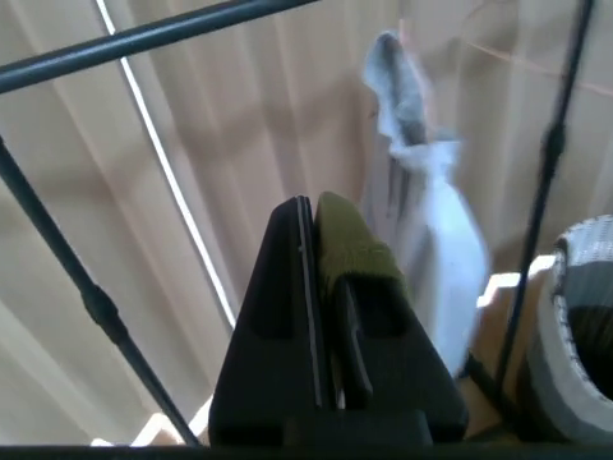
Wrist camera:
* **nearer the camera, point x=405, y=139 or point x=304, y=159:** Point x=405, y=139.
* **spatial distance point x=488, y=350 to point x=79, y=150:** 1.179 m.
* **point x=488, y=350 distance to camera:** 1.250 m.
* **depth reading for point x=79, y=150:** 0.642 m.
